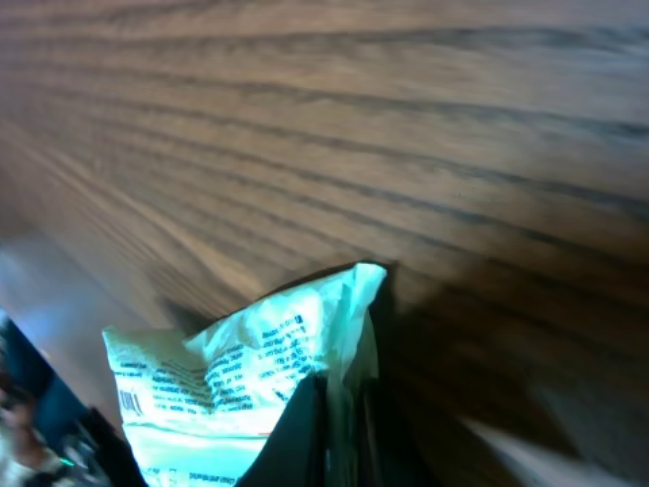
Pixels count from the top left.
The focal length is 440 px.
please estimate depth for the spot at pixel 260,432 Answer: 11.7 centimetres.
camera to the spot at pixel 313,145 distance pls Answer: It's about 8.0 centimetres away.
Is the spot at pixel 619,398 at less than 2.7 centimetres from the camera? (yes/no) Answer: no
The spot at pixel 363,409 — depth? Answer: Its depth is about 8.3 centimetres.
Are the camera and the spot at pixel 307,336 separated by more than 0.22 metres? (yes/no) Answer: no
